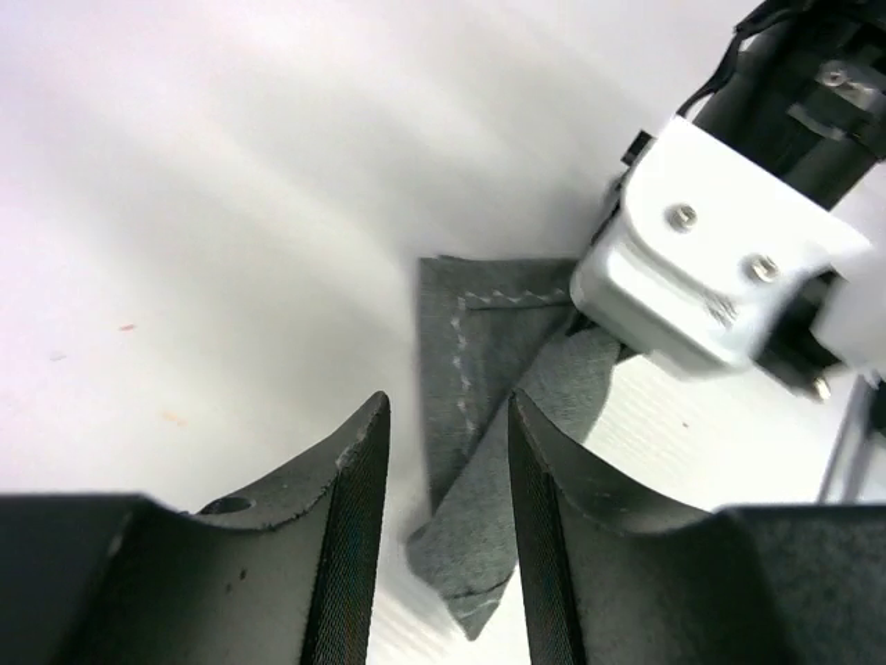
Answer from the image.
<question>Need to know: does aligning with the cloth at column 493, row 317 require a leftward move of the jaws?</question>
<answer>No.</answer>
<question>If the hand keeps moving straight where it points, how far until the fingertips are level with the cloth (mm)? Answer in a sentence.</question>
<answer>Looking down the gripper's axis, the fingertips are behind the cloth by 111 mm.</answer>
